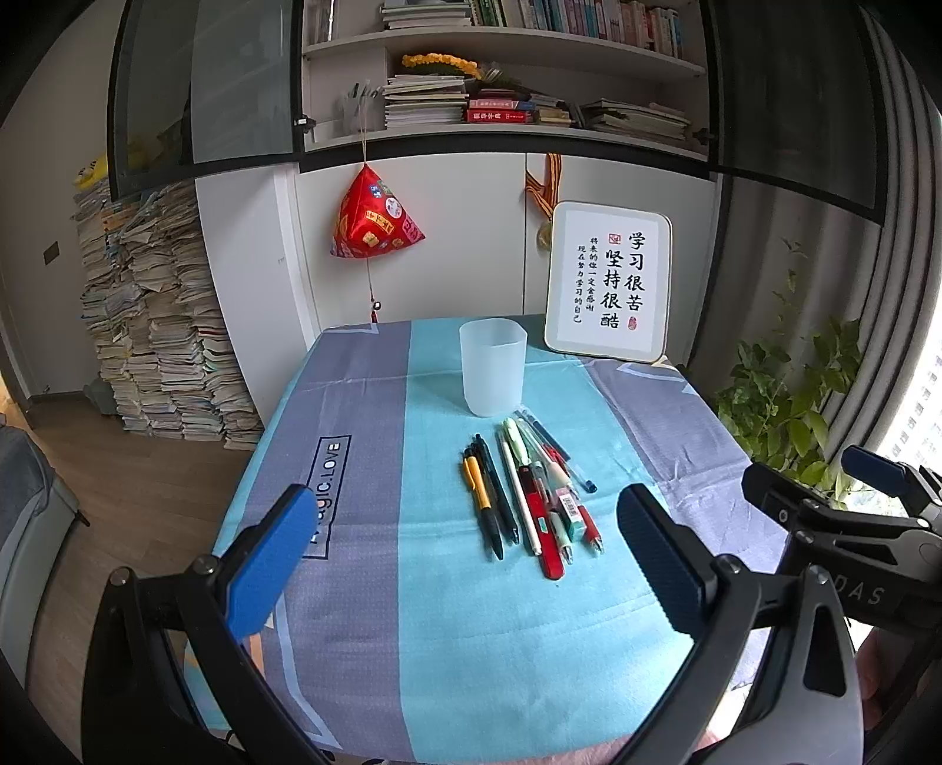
Tell me how long the frosted plastic cup seen at column 501, row 386 is, end to end. Give it in millimetres.
Estimated 113 millimeters.
Determine the physical width of the frosted plastic cup seen at column 501, row 386. Give it in millimetres.
Around 68 millimeters across.
Measure the frosted plastic cup seen at column 501, row 386 to the red pouch seen at column 374, row 224, straight line. Give it in millimetres.
Close to 427 millimeters.
